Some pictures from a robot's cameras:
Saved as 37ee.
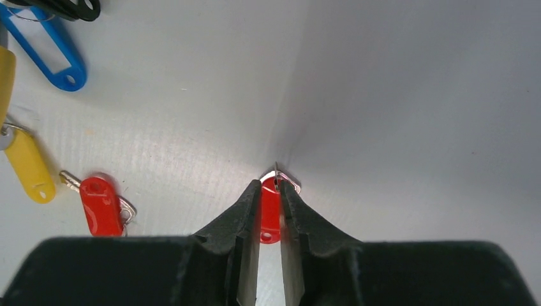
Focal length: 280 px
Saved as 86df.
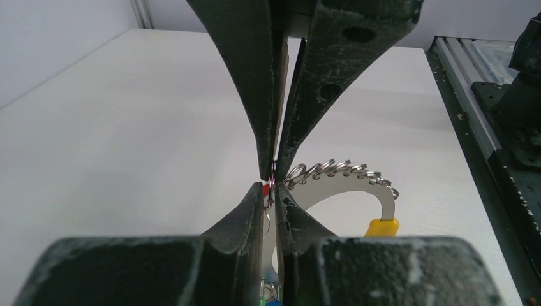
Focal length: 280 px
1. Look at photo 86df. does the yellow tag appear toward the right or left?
right
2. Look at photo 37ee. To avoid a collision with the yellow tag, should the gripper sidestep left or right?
right
